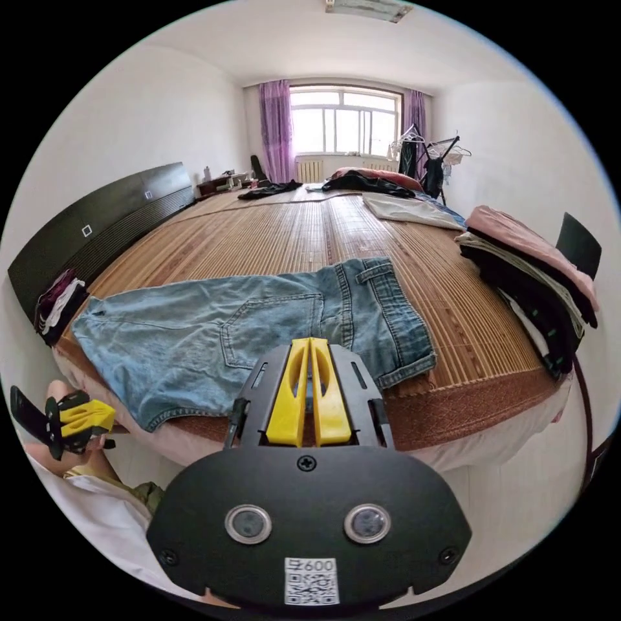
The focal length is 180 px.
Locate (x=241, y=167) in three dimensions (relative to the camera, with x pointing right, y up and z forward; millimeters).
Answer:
(-1758, 3840, 3514)

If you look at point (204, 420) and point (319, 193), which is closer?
point (204, 420)

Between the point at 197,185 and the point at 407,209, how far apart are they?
328.1 centimetres

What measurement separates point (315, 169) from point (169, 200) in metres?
3.922

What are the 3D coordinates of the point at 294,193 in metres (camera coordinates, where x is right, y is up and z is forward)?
(-0.157, 1.167, 1.473)

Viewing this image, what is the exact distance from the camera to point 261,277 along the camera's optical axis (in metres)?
0.499

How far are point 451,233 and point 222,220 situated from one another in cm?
142.3

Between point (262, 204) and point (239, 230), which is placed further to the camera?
point (262, 204)

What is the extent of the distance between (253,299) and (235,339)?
12.1 centimetres

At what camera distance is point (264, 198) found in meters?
1.381

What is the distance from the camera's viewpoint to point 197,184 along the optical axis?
2.290m

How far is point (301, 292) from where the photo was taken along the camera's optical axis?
0.454m

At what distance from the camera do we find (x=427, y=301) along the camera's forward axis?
1.306 feet

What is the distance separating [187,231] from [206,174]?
2.542 m

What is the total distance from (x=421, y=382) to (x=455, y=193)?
15.148ft

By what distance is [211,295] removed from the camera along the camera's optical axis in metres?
0.480

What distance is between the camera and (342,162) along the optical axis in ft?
12.535

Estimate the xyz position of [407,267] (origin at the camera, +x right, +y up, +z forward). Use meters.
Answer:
(0.296, 0.160, 0.508)

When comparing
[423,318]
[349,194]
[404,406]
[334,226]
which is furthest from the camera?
[349,194]

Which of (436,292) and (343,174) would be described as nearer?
(436,292)

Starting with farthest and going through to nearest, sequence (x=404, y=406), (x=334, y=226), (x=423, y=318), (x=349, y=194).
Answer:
(x=349, y=194), (x=334, y=226), (x=423, y=318), (x=404, y=406)

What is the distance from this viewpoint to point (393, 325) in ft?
0.973

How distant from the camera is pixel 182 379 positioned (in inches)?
12.12
